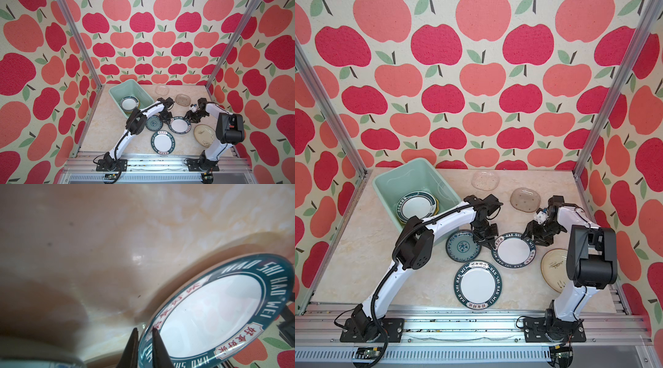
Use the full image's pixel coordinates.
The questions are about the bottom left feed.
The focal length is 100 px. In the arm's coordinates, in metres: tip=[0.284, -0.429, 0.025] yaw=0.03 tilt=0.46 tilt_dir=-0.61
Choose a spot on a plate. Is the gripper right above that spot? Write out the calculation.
Plate: at (207, 319)
Where the gripper would land: (144, 333)
Offset right in the image ≈ 0.081 m
Offset up in the image ≈ -0.023 m, after correcting for the viewing angle (in raw pixels, the point is above the landing spot)
Image right, in the arm's axes = (cos(yaw), sin(yaw)) = (cos(0.03), sin(0.03)) = (1.000, 0.030)
Image up, in the arm's axes = (-sin(yaw), cos(yaw)) = (-0.030, 1.000)
Move = offset right * image right + offset up * image up = 0.081 * (1.000, 0.030) + (-0.023) * (-0.030, 1.000) = (0.082, -0.021) m
Goal = tip + move = (0.284, -0.429) + (0.082, -0.021) = (0.366, -0.450) m
Length of the move = sqrt(0.082^2 + (-0.021)^2) = 0.085 m
Lined up (within 0.02 m)? 0.085 >= 0.02, so no
